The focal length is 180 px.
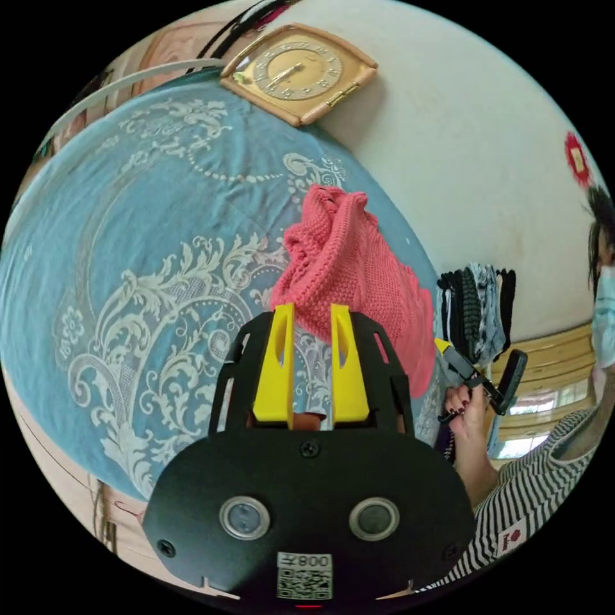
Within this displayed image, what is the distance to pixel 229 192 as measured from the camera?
0.827 feet

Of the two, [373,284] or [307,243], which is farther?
[373,284]

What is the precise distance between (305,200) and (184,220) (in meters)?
0.225

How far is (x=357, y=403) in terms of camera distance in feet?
0.216

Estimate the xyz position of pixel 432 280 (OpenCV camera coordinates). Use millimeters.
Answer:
(644, -171, 806)

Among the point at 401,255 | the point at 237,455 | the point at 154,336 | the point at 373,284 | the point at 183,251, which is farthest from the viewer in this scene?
the point at 401,255

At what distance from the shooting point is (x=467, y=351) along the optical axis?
2.062ft

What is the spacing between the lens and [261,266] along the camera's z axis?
27.0 cm

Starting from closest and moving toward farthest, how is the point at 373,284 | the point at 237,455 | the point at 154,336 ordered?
the point at 237,455, the point at 154,336, the point at 373,284

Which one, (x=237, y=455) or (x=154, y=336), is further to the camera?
(x=154, y=336)

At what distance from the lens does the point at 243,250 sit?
0.256 metres

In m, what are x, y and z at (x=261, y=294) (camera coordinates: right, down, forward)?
(-0.073, -0.028, 0.263)

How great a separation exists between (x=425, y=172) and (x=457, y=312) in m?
0.648

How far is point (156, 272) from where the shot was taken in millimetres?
176

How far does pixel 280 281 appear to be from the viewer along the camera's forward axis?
0.880 ft

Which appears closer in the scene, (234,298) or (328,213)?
(234,298)

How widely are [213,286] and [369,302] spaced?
0.903ft

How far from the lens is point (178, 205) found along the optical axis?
0.198m

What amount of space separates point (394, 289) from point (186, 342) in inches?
17.41

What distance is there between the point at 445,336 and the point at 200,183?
1.013 metres

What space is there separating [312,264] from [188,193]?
0.778ft

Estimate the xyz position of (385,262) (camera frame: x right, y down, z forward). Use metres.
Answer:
(0.210, -0.139, 0.459)

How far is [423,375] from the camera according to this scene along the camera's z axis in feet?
1.541
